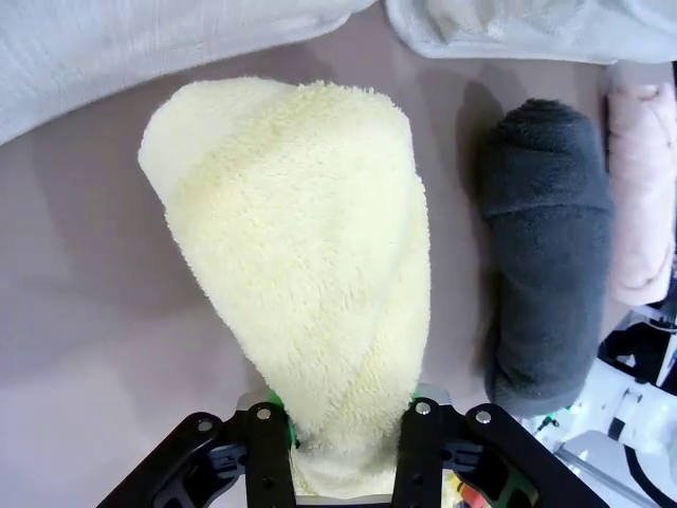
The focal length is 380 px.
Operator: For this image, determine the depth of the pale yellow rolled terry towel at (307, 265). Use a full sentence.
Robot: The range from the camera to the pale yellow rolled terry towel at (307, 265) is 8.8 centimetres.
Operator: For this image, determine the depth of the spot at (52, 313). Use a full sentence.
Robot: The range from the camera to the spot at (52, 313) is 13.1 centimetres.
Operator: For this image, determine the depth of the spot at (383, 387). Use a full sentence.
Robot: The range from the camera to the spot at (383, 387) is 10.1 centimetres.
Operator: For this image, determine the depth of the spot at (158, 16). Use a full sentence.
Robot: The range from the camera to the spot at (158, 16) is 6.9 centimetres.
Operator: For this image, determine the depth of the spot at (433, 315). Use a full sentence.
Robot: The range from the camera to the spot at (433, 315) is 22.8 centimetres.
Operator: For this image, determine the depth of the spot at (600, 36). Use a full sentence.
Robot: The range from the camera to the spot at (600, 36) is 12.7 centimetres.
